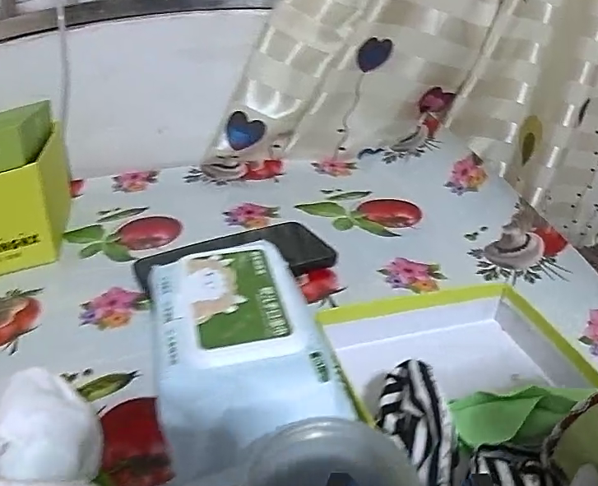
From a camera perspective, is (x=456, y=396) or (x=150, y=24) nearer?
(x=456, y=396)

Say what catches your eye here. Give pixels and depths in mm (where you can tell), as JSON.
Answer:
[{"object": "clear round lid", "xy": [295, 481]}, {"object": "green cloth", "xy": [509, 409], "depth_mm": 239}]

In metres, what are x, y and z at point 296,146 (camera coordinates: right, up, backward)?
(-0.006, 0.119, -0.618)

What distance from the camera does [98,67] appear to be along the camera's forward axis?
1.755 feet

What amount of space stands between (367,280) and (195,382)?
0.216 metres

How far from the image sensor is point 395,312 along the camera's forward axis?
334mm

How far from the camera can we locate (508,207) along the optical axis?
1.556ft

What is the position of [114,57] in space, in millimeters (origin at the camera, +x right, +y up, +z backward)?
(-218, 222, -535)

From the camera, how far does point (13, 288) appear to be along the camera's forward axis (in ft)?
1.308

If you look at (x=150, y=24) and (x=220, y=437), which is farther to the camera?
(x=150, y=24)

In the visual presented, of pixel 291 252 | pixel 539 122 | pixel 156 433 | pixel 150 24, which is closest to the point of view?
pixel 156 433

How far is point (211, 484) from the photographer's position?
210 millimetres

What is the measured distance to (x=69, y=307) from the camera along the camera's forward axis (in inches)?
14.78

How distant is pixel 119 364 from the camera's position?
1.045 feet

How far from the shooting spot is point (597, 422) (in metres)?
0.189

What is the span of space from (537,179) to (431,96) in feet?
0.601

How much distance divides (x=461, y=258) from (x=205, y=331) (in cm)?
28.4

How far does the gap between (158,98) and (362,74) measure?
9.23 inches
